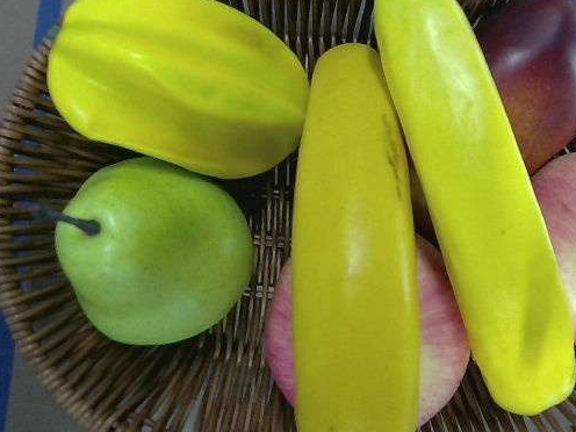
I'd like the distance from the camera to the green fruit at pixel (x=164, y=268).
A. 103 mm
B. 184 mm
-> B
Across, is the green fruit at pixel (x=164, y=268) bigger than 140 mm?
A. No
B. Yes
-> A
